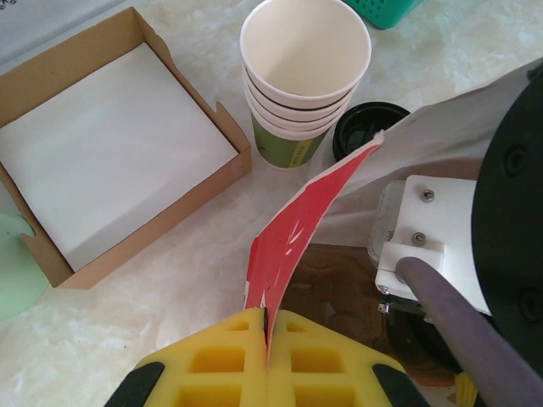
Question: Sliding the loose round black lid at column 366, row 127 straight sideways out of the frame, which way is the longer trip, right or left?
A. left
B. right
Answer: A

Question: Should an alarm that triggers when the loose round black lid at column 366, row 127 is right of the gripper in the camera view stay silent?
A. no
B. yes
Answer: A

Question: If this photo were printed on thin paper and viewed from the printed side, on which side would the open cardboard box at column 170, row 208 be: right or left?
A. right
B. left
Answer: B

